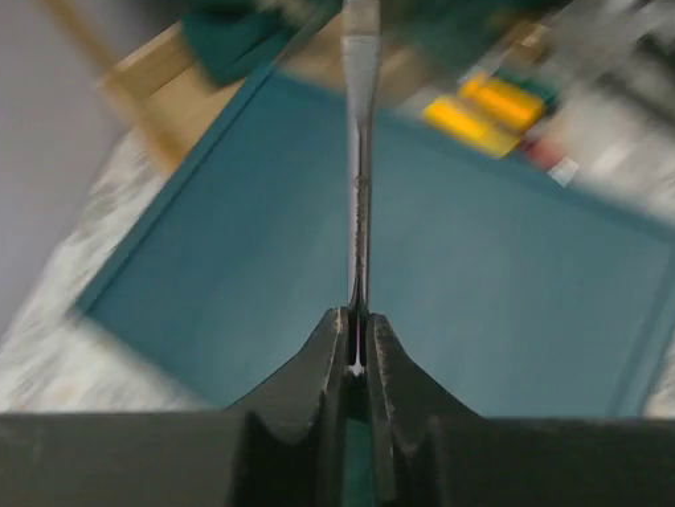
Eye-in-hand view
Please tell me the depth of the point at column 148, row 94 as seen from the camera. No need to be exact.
The point at column 148, row 94 appears at a camera distance of 61 cm.

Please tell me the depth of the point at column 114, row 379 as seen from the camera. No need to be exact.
The point at column 114, row 379 appears at a camera distance of 49 cm.

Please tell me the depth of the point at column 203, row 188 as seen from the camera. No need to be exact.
The point at column 203, row 188 appears at a camera distance of 36 cm.

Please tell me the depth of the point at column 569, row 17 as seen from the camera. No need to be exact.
The point at column 569, row 17 appears at a camera distance of 56 cm.

